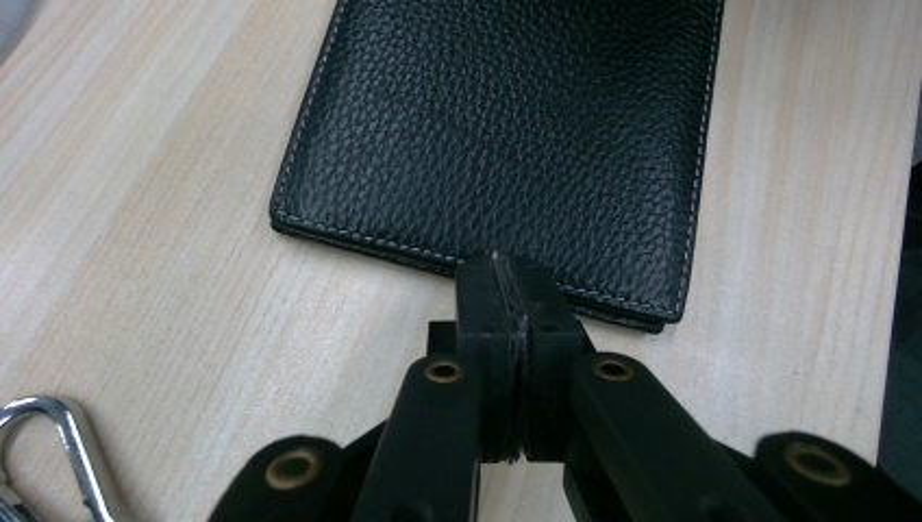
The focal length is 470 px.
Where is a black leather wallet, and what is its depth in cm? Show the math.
Pixel: (501, 127)
Edges: (298, 118), (700, 167)
Size in pixels = √((700 − 298)² + (167 − 118)²) = 405 px
Real size ≈ 10.5 cm
Depth = focal length × real size / size in pixels = 470 × 10.5 / 405 = 12.2 cm
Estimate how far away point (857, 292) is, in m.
0.12
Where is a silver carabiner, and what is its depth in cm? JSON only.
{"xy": [42, 405], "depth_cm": 10.4}
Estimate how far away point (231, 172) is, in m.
0.12
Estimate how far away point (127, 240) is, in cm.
11.7
